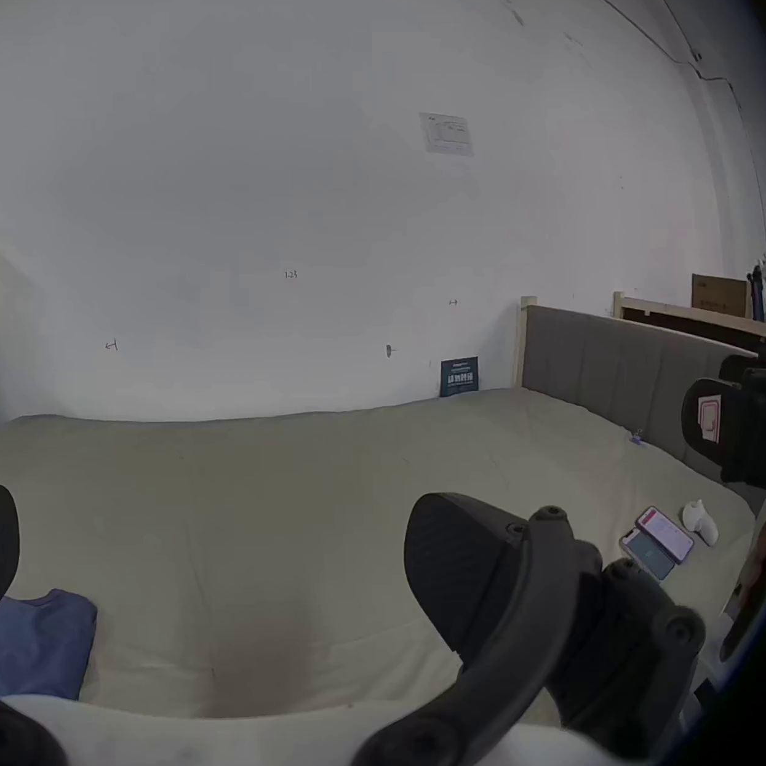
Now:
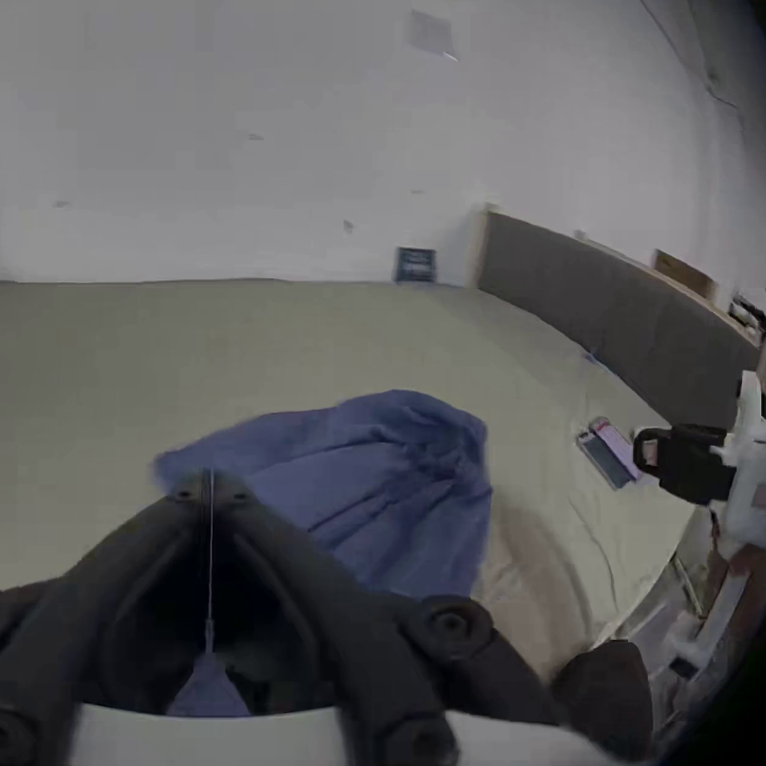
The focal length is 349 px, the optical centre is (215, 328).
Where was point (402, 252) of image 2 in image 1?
[445, 365]
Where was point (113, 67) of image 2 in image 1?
[150, 214]
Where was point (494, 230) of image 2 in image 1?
[532, 325]
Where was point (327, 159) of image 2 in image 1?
[361, 286]
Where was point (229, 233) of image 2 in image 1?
[272, 370]
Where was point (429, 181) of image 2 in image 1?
[463, 289]
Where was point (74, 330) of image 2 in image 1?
[124, 477]
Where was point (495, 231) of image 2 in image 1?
[533, 326]
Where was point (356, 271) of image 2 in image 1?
[400, 392]
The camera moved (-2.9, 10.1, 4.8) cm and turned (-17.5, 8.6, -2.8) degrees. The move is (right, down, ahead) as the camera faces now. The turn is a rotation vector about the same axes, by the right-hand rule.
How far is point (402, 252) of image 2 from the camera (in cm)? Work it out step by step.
In image 1: (445, 365)
Lens distortion: too large to triangulate
Depth ≈ 117.7 cm
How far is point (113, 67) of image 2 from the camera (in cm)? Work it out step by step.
In image 1: (150, 214)
Lens distortion: too large to triangulate
Depth ≈ 86.5 cm
